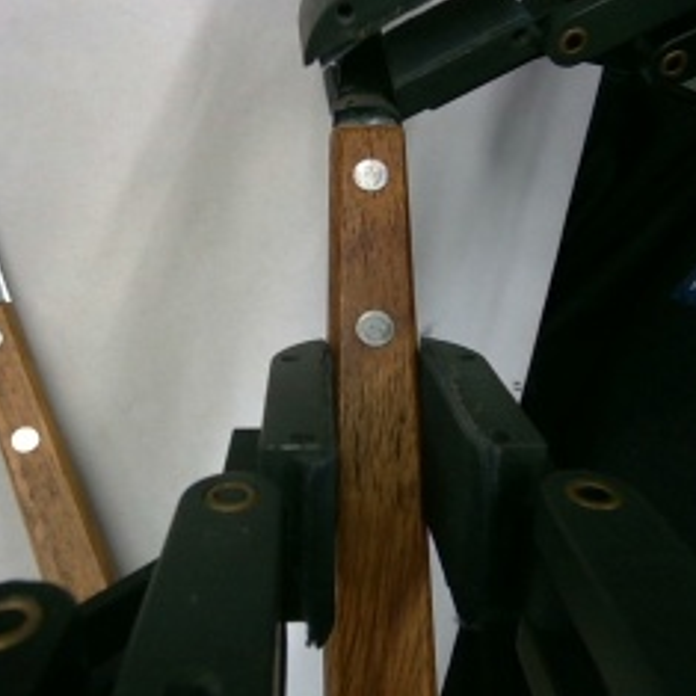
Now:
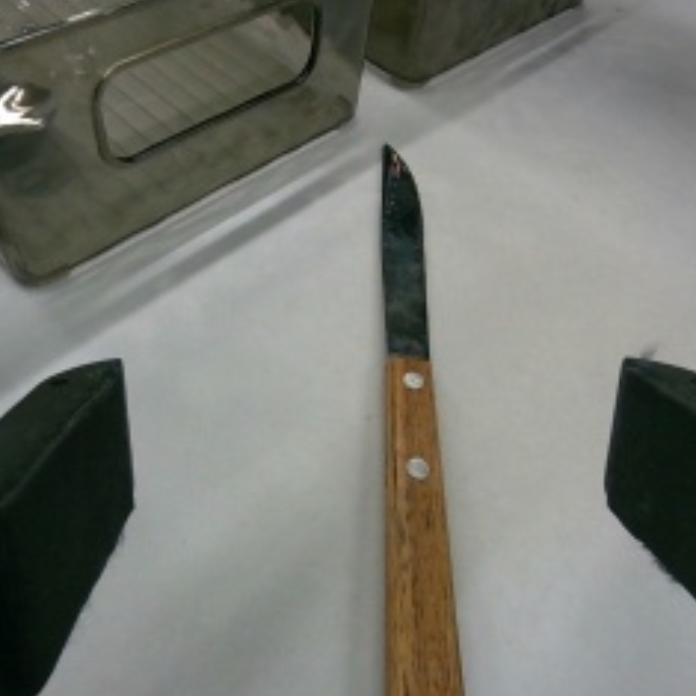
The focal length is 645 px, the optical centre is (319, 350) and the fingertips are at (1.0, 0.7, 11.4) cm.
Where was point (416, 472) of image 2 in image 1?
[23, 446]
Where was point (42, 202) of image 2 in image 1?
out of view
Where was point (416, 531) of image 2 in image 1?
[44, 505]
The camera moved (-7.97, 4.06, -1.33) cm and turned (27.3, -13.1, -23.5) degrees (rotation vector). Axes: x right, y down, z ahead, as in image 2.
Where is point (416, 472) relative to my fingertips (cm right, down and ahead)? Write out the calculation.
Match in image 1: (23, 446)
Lens distortion: small
Corrected for the turn = (23, 446) rotated by (-27.3, 13.1, 23.5) degrees = (76, 661)
Shift in x = 76 - 416 = -340 px
Pixels from centre = 76 - 319 = -243 px
Depth = (focal length × move right - pixels from centre × move ahead) / shift = (645 × (-7.97) - (-243) × (-1.33)) / (-340) = (-5140.65 - 323.19) / (-340) = -5463.84 / (-340) = 16.1 cm
Right of the camera = (x - centre x) × depth / focal length = (416 - 319) × 16.1 / 645 = 2.4 cm
Down from the camera = (y - centre y) × depth / focal length = (472 - 350) × 16.1 / 645 = 3.0 cm
From the fingertips = (right, down, depth) - fingertips = (2.4, 3.0, 16.1) - (1.0, 0.7, 11.4) = (1.4, 2.3, 4.7) cm
If I closed now, would that point be between the fingertips? no
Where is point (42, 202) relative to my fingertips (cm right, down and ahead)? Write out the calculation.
Match in image 1: out of view, so can't triangulate
Depth by eye ≈ 17.8 cm
Right of the camera = (x - centre x) × depth / focal length = (42 - 319) × 17.8 / 645 = -7.6 cm
Down from the camera = (y - centre y) × depth / focal length = (202 - 350) × 17.8 / 645 = -4.1 cm
From the fingertips = (right, down, depth) - fingertips = (-7.6, -4.1, 17.8) - (1.0, 0.7, 11.4) = (-8.6, -4.8, 6.4) cm
If I closed now, would that point be between the fingertips? no
